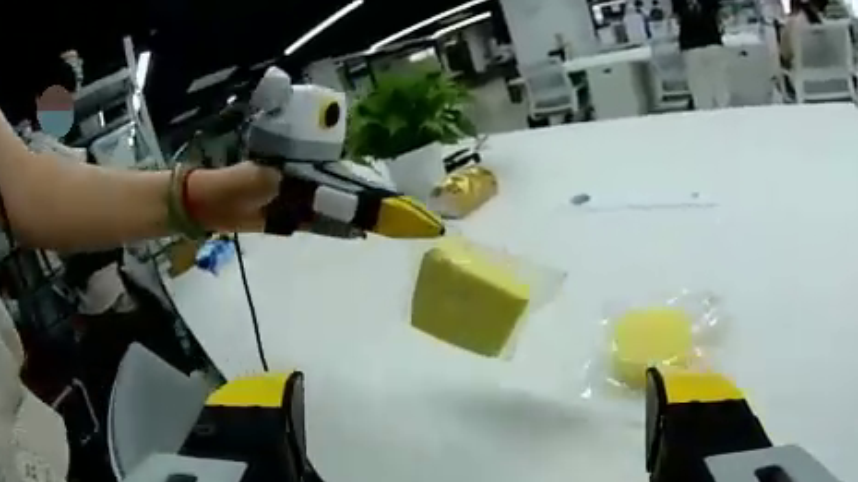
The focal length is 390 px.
<question>From this vantage point, how far off is the potted plant (centimetres)? Just the number.</question>
<answer>89.4</answer>
<question>Tell me the width of the yellow rectangular silicone block at pixel (x=471, y=298) in the real world. I need it in centimetres. Just the number.</question>
<answer>8.1</answer>
<question>How far is the round yellow block at pixel (x=652, y=337) from me, looking through this camera (centimetres)? Just the number.</question>
<answer>29.8</answer>
